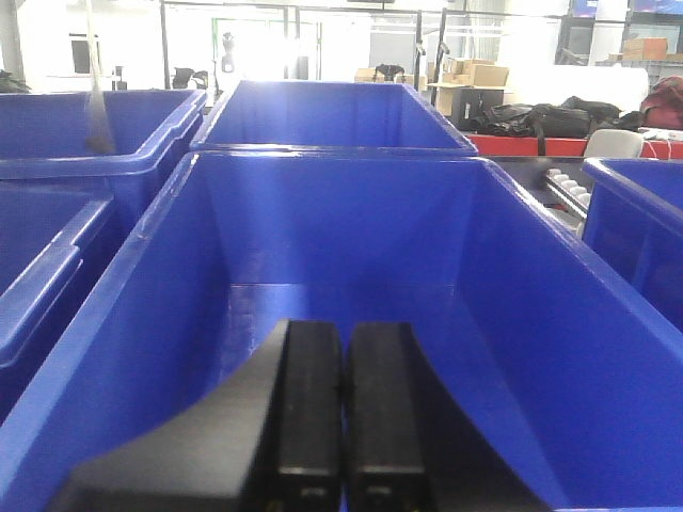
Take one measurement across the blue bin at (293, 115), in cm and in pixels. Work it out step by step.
Actual size ~ 34.2 cm
Opposite edges: (210, 114), (445, 119)
Apparent size = sqrt((445 - 210)**2 + (119 - 114)**2) = 235 px
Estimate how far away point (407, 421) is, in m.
0.080
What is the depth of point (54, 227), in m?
0.485
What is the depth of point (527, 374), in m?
0.467
